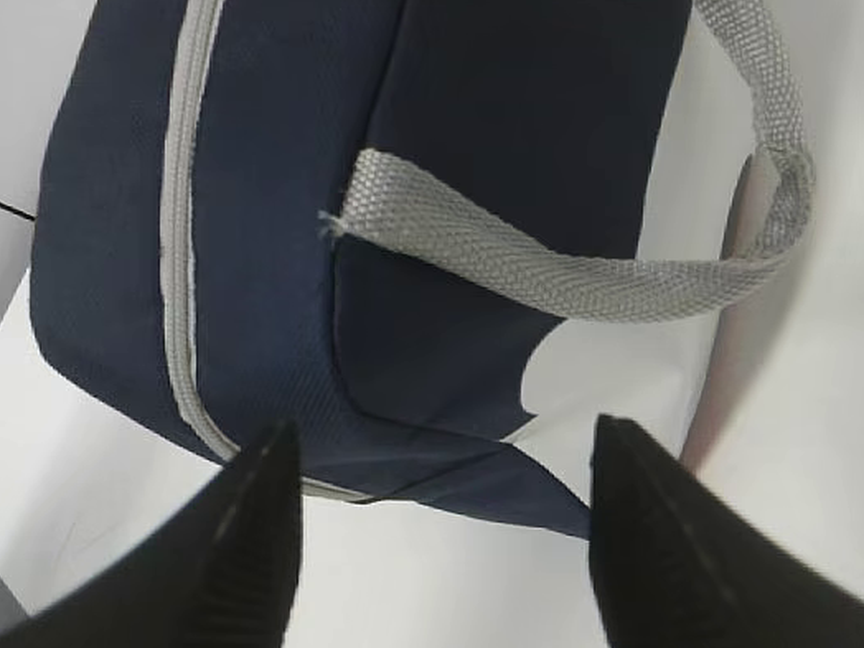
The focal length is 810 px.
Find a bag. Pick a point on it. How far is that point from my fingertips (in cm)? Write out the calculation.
Where the fingertips would meet: pixel (443, 477), depth: about 12.1 cm
Bag: pixel (345, 169), depth: about 15.6 cm
Forward = object depth - fingertip depth = 15.6 - 12.1 = 3.5 cm
Right of the fingertips: about -1.9 cm
Down from the fingertips: about -5.2 cm
Total distance = sqrt(forward^2 + right^2 + down^2) = sqrt(3.5^2 + (-1.9)^2 + (-5.2)^2) = 6.5 cm
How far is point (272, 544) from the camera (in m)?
0.103
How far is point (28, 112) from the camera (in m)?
0.740
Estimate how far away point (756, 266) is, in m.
0.206
